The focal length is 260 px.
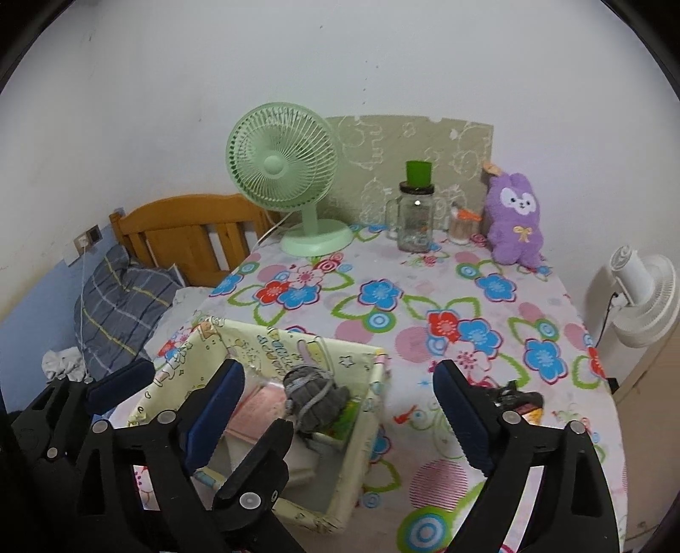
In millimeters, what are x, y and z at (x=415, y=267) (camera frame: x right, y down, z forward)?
(148, -45, 482)

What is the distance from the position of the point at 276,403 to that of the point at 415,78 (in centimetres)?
65.0

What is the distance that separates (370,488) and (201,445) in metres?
0.20

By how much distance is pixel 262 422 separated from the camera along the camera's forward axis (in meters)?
0.22

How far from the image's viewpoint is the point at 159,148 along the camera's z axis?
2.148 ft

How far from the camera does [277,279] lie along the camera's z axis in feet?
1.62

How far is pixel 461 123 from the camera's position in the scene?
0.45 m

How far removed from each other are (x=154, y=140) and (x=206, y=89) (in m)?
0.30

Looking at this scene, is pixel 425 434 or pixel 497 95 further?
pixel 497 95

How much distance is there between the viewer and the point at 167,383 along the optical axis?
0.20 meters

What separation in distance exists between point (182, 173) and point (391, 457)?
36.68 inches

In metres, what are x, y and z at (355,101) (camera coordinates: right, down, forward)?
(0.040, -0.437, 0.484)

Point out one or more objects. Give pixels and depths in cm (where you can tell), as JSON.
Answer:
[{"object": "pink packet", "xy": [259, 404], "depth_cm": 24.3}, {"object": "white fan", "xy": [642, 298]}, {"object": "grey knitted drawstring pouch", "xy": [317, 402], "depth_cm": 20.2}, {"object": "yellow cartoon-print fabric box", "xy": [366, 426], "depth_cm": 15.9}, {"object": "small colourful carton", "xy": [527, 404], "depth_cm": 19.4}, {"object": "purple plush rabbit", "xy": [514, 221], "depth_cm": 43.3}]

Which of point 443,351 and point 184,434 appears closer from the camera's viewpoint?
point 184,434

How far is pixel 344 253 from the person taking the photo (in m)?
0.55

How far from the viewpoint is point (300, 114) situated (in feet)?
1.16

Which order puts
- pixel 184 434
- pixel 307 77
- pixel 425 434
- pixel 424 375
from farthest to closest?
pixel 307 77 → pixel 424 375 → pixel 425 434 → pixel 184 434

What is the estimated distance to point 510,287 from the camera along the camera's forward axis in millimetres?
405
